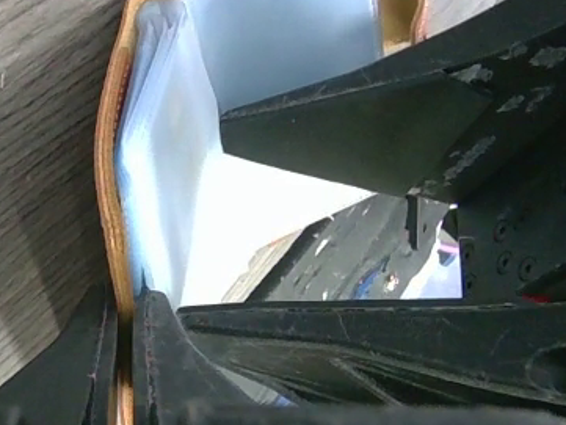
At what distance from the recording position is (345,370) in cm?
15.3

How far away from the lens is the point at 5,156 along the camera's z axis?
0.14 m

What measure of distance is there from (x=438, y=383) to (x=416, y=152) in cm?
7.5

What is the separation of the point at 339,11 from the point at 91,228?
0.09m

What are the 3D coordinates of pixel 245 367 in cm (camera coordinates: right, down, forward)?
(-0.9, 3.7, 16.2)

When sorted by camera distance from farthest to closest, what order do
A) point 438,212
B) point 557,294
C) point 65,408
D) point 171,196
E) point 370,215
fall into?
point 438,212 → point 370,215 → point 557,294 → point 171,196 → point 65,408

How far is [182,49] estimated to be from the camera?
164 mm

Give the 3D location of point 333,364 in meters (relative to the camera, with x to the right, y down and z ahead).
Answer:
(0.010, 0.033, 0.151)

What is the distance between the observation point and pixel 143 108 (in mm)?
132

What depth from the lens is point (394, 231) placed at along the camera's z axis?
1.268ft

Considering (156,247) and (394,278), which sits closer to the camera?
(156,247)

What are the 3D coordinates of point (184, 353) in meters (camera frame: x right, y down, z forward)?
(-0.015, 0.021, 0.101)

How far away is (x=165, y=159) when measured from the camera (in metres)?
0.14

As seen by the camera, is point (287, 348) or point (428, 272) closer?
point (287, 348)

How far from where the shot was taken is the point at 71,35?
0.15m

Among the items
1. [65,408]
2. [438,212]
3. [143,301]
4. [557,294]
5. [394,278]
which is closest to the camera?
[65,408]

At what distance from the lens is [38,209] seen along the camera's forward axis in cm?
15.4

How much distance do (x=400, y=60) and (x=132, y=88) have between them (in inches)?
3.00

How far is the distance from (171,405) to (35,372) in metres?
0.02

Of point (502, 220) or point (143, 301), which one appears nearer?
point (143, 301)

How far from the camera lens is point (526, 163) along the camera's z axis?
0.650 feet

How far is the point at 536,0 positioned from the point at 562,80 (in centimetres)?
2.0

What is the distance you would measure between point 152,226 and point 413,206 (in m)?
0.28
